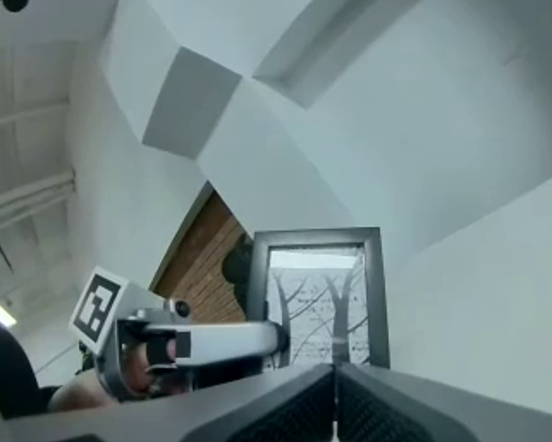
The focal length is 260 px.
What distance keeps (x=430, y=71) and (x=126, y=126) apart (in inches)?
59.51

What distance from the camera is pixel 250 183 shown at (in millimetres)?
877

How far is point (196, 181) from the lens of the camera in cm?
117.5

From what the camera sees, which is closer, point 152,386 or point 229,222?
point 152,386

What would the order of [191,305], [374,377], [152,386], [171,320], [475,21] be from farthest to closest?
[191,305] > [475,21] > [171,320] > [152,386] > [374,377]

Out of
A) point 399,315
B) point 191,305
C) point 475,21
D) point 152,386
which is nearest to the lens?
point 152,386

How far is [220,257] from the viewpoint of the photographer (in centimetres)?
149.7

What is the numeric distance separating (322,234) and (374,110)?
669mm

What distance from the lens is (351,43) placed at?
69.2cm

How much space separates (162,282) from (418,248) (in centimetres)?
194.8

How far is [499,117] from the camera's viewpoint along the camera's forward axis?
50.7cm

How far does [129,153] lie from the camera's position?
4.833 feet

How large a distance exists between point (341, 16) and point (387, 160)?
0.48 metres

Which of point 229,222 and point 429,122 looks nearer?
point 429,122

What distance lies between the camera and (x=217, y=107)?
0.84m

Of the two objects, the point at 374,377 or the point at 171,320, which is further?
the point at 171,320

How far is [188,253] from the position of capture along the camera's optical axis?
1.68 m

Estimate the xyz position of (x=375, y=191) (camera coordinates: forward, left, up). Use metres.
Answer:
(0.806, -0.322, 0.100)

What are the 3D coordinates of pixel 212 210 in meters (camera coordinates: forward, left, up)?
(1.380, 0.330, 0.054)

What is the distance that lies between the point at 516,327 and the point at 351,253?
0.22 metres

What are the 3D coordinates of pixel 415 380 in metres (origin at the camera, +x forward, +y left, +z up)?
(0.075, -0.048, -0.059)

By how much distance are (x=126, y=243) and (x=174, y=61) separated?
1.63 m

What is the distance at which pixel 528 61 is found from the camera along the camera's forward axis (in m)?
0.41
